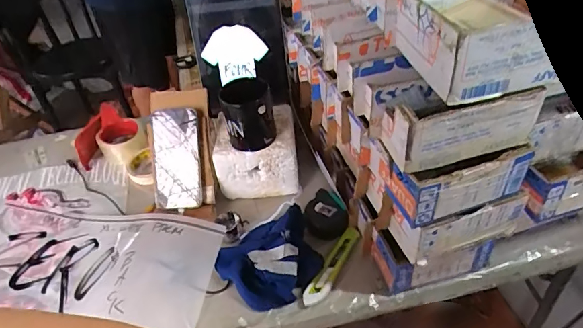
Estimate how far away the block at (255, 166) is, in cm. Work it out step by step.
Opposite edges: (275, 105), (274, 196)
Physical span across the line of sight ≈ 16.9 cm
Apparent span = √((275 − 274)² + (196 − 105)²) = 91 px
Focal length ≈ 430 px
Distance = focal length × physical span ÷ apparent span = 430 × 16.9 ÷ 91 = 79.9 cm
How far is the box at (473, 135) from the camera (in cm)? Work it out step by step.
Opposite edges: (380, 130), (533, 127)
Physical span across the line of sight ≈ 16.7 cm
Apparent span = √((533 − 380)² + (130 − 127)²) = 153 px
Distance = focal length × physical span ÷ apparent span = 430 × 16.7 ÷ 153 = 46.9 cm
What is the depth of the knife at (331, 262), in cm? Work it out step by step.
Opposite edges: (356, 228), (305, 307)
Physical span across the line of sight ≈ 14.3 cm
Apparent span = √((356 − 305)² + (307 − 228)²) = 94 px
Distance = focal length × physical span ÷ apparent span = 430 × 14.3 ÷ 94 = 65.4 cm
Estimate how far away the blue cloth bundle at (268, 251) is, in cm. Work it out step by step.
Opposite edges: (217, 272), (302, 214)
Physical span across the line of sight ≈ 15.9 cm
Apparent span = √((302 − 217)² + (272 − 214)²) = 103 px
Distance = focal length × physical span ÷ apparent span = 430 × 15.9 ÷ 103 = 66.4 cm
